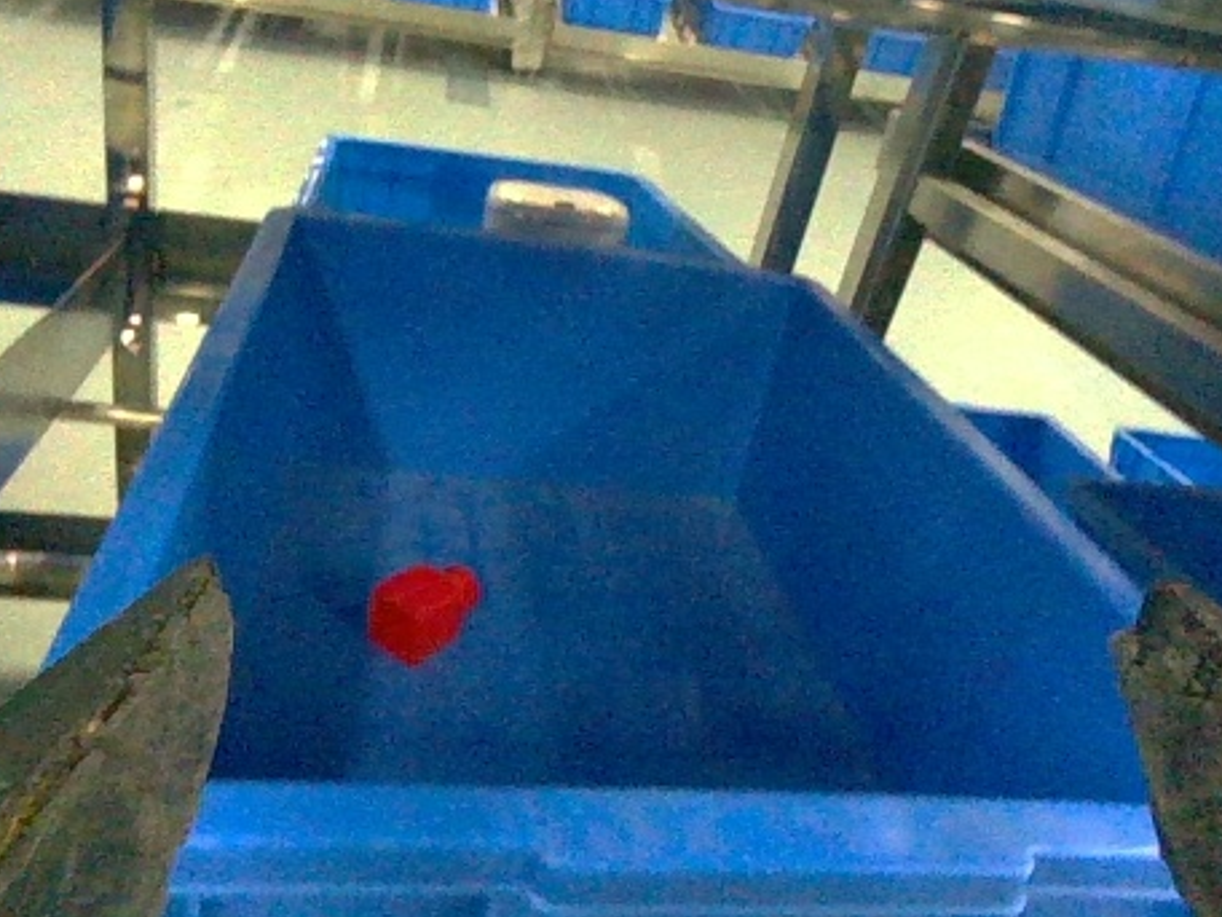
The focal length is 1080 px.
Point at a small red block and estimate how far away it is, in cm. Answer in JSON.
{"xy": [422, 604], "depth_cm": 53.5}
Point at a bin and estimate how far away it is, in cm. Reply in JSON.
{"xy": [392, 180], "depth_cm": 105.2}
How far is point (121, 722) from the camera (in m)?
0.077
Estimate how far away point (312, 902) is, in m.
0.236
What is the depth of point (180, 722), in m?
0.087
